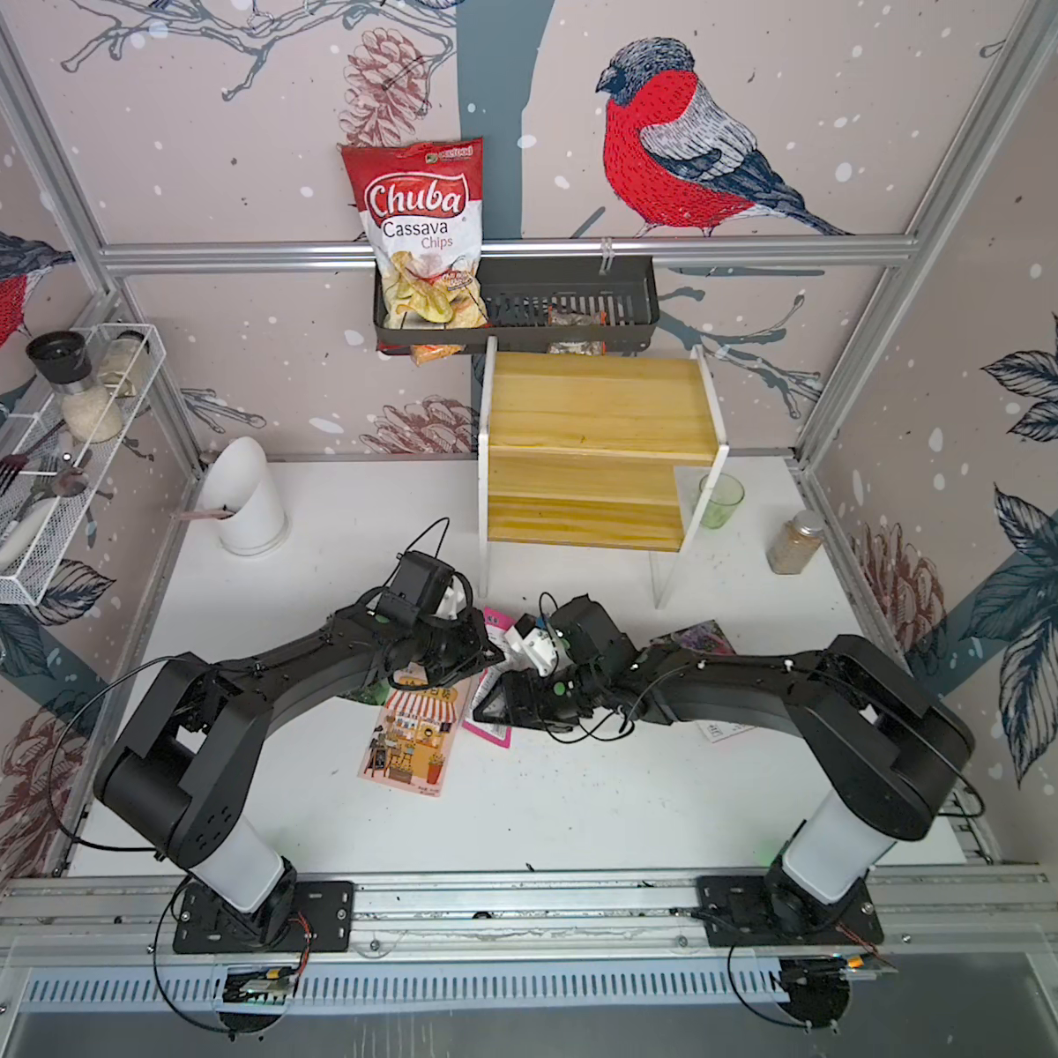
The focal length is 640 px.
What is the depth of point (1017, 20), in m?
0.750
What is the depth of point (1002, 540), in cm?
81.9
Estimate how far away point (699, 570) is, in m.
1.067
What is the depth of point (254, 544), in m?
1.075
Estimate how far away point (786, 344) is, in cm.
112.3
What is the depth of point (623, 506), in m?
0.953
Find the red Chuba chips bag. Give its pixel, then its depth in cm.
(420, 203), 83.0 cm
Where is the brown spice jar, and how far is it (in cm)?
(796, 543), 99.9 cm
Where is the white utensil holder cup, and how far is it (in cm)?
(236, 476), 106.0 cm
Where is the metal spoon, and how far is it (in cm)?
(70, 482), 71.9 cm
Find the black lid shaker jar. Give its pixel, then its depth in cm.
(88, 406), 79.3 cm
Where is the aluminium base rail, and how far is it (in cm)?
(450, 941), 73.6 cm
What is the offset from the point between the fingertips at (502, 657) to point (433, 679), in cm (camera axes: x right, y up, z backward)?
-9.1, -1.4, 5.9
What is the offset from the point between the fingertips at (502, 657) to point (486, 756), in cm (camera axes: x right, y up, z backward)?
-2.2, -13.3, 0.7
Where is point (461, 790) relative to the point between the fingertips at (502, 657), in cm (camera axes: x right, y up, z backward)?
-5.5, -16.7, 3.3
